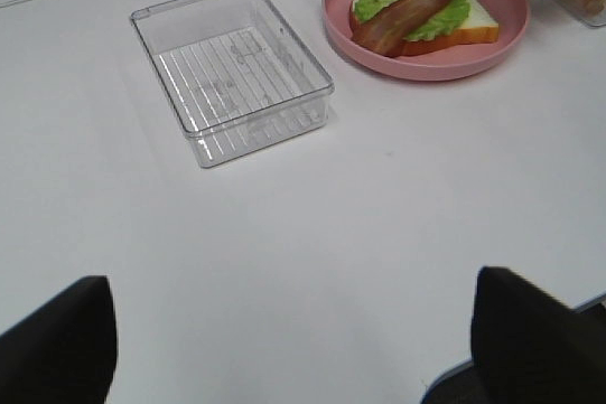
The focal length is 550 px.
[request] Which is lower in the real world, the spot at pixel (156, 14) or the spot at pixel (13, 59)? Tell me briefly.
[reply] The spot at pixel (13, 59) is lower.
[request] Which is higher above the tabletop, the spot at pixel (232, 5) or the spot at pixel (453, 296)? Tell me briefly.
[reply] It's the spot at pixel (232, 5).
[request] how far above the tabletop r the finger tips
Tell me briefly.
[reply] I'd estimate 24.0 centimeters.
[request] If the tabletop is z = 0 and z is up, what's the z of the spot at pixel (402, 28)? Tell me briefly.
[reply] Its height is 3.1 centimeters.
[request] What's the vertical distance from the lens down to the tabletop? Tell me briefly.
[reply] It's 35.2 centimeters up.
